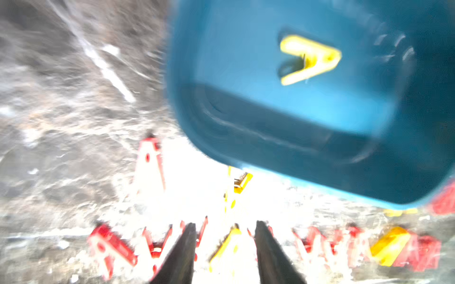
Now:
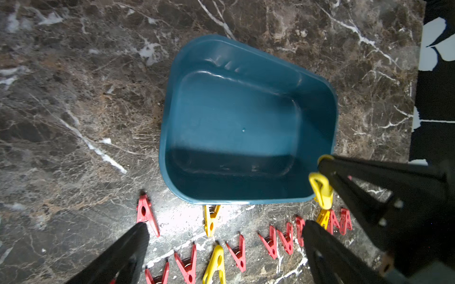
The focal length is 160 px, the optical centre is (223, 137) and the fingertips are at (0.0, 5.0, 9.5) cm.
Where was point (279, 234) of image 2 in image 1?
[323, 242]
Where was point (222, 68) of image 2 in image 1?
out of view
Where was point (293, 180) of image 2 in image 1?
[365, 173]
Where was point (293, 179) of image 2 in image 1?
[366, 171]
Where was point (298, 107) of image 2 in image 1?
[408, 64]
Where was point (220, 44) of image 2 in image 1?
out of view
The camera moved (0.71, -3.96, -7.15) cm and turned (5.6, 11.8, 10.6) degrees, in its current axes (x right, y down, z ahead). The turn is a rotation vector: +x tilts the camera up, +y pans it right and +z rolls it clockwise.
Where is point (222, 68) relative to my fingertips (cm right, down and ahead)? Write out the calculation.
In image 1: out of view, so can't triangulate
Estimated depth ≈ 21.9 cm
Right of the camera ≈ -0.1 cm
Down from the camera ≈ -8.9 cm
Offset = (right, down, depth) − fingertips = (-0.1, -8.9, 21.9) − (0.0, 5.0, 9.5) = (-0.1, -13.9, 12.4) cm
Would the fingertips close on that exact spot? no
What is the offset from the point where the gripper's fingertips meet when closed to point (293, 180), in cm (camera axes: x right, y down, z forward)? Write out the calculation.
In image 1: (365, 173)
Lens distortion: small
With the camera's turn undone = (365, 173) rotated by (-5.6, -11.8, -10.6) degrees = (321, 162)
Parallax in x = 321 − 293 = 28 px
Pixels from centre = 321 − 223 = 98 px
Depth = (focal length × move right − pixels from centre × move ahead) / parallax = (160 × 0.71 − 98 × (-7.15)) / 28 = (113.6 − (-700.7)) / 28 = 814.3 / 28 = 29.1 cm
Right of the camera ≈ 12.7 cm
Down from the camera ≈ 7.3 cm
Offset = (right, down, depth) − fingertips = (12.7, 7.3, 29.1) − (0.0, 5.0, 9.5) = (12.7, 2.3, 19.6) cm
Would the fingertips close on that exact spot? no
